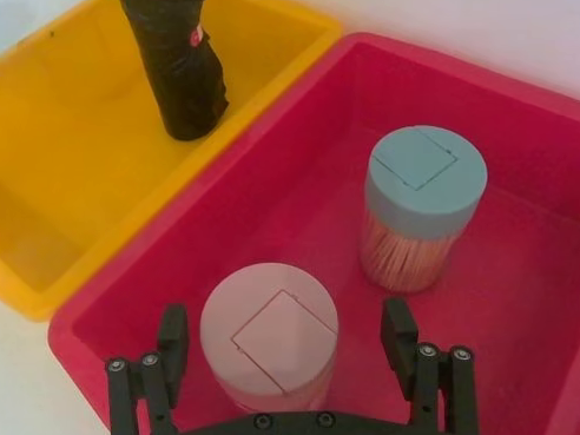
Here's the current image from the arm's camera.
What distance separates pixel x=94, y=8 from the camera?
A) 34.9 centimetres B) 10.0 centimetres C) 23.0 centimetres D) 15.2 centimetres
Answer:
A)
In this picture, how far from the camera is the red bin at pixel x=546, y=212?
A) 30.8 centimetres B) 19.7 centimetres
Answer:
A)
i need the depth for the pink-lidded jar at pixel x=269, y=335
A) 18.0 centimetres B) 9.2 centimetres
Answer:
A)
Estimate, in the real 3D scene, the distance from the pink-lidded jar at pixel x=269, y=335 to pixel x=432, y=189.
A) 10.2 centimetres B) 6.8 centimetres C) 4.5 centimetres
Answer:
A)
quick check: pixel x=432, y=189 or pixel x=300, y=4 closer to cam?
A) pixel x=432, y=189 B) pixel x=300, y=4
Answer:
A)
Any idea how far the red bin at pixel x=546, y=212 is from pixel x=103, y=197?
A) 19.8 centimetres B) 30.5 centimetres C) 12.9 centimetres D) 46.9 centimetres
Answer:
B)
Pixel x=50, y=272 is how far from the camera?
A) 6.7 centimetres B) 3.1 centimetres C) 30.3 centimetres D) 14.2 centimetres
Answer:
C)
what's the real distance pixel x=300, y=4 to pixel x=291, y=279
A) 3.8 centimetres B) 23.7 centimetres C) 7.0 centimetres D) 12.8 centimetres
Answer:
B)
